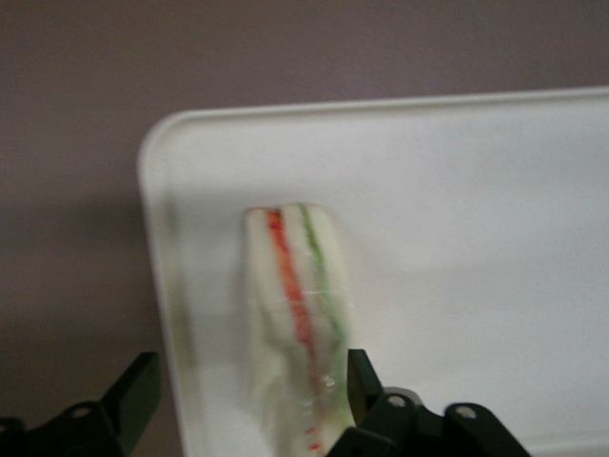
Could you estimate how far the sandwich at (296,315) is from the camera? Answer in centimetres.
19.2 centimetres
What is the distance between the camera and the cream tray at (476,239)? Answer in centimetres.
24.6 centimetres
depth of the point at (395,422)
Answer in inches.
3.9 inches
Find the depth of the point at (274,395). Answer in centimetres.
19.1 centimetres
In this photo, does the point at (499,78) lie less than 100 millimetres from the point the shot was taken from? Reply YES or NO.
NO
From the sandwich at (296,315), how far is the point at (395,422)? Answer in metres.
0.097 metres
